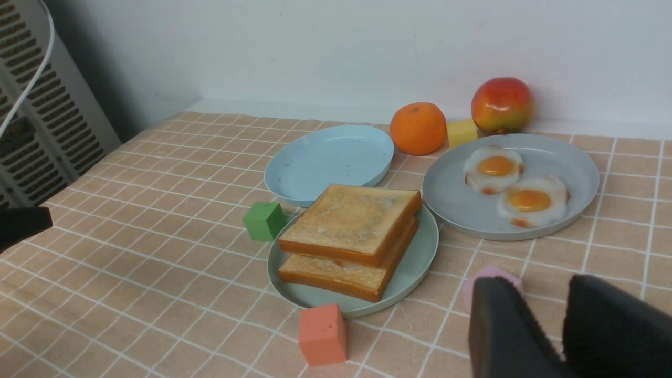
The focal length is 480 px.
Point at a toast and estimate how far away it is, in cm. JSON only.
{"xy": [355, 280], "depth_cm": 46.7}
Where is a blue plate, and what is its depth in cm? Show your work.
Location: (342, 155)
Opposite edges: (265, 183), (393, 143)
Apparent size = sqrt((393 - 265)^2 + (183 - 143)^2) = 134 px
Real size: about 18.6 cm
Depth = focal length * real size / apparent size = 480 * 18.6 / 134 = 66.6 cm
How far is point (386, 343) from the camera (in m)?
0.419
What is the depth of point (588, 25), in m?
0.559
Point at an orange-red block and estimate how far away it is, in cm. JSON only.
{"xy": [323, 340], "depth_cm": 39.9}
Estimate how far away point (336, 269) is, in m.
0.486
